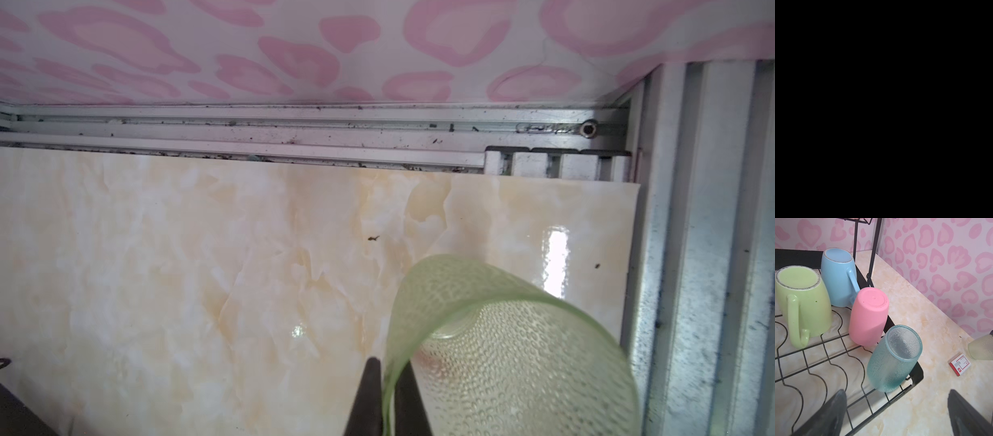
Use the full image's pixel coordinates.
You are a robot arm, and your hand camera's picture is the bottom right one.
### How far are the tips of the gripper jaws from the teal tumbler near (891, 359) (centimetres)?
7.2 centimeters

